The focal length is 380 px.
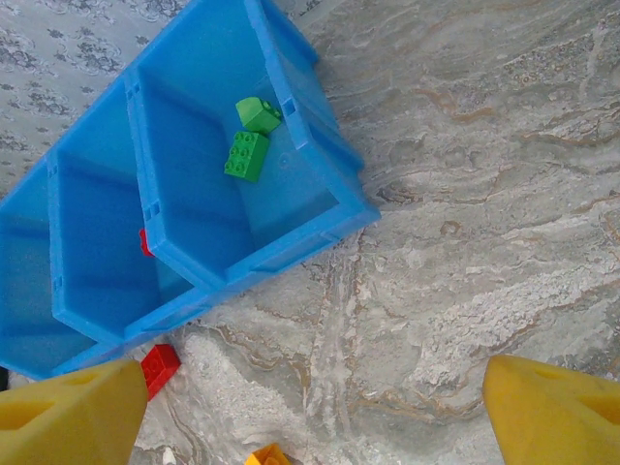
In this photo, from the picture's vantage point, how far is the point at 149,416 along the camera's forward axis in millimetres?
433

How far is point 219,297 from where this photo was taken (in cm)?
35.3

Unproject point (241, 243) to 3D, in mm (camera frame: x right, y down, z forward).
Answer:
(-68, 10, 373)

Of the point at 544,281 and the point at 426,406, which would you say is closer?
the point at 544,281

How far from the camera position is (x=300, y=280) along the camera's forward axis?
0.356 metres

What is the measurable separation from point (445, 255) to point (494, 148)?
89 mm

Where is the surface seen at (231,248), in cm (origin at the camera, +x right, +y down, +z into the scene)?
(-7.5, 1.4, 35.5)

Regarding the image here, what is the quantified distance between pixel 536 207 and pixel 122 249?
1.381ft

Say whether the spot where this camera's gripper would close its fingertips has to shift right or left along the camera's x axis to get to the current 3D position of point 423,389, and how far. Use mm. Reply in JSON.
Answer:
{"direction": "right", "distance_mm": 83}

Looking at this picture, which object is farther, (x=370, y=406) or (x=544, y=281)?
(x=370, y=406)

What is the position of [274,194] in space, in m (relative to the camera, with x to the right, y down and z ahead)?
(-0.037, -0.040, 0.387)

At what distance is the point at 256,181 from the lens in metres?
0.401

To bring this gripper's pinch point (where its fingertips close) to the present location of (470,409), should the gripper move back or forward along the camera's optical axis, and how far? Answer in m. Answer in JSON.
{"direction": "forward", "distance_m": 0.169}

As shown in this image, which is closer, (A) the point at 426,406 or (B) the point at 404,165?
(A) the point at 426,406

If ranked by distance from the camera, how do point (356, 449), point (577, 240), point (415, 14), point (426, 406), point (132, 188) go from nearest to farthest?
point (577, 240) → point (426, 406) → point (356, 449) → point (415, 14) → point (132, 188)

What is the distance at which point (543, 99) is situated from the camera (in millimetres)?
272

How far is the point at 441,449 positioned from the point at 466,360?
0.065 meters

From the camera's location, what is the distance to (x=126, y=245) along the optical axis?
1.475ft

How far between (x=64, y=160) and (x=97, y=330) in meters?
0.205

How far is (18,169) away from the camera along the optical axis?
2.021 ft

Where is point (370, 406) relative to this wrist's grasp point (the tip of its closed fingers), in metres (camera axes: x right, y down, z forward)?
(0.046, 0.102, 0.206)

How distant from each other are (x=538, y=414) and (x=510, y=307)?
8.26 inches

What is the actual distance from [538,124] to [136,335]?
0.405 metres

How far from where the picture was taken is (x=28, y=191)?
0.476m

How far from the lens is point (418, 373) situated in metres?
0.284

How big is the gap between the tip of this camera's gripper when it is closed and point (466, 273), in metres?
0.218

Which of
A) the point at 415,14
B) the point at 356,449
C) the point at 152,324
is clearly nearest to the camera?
the point at 356,449
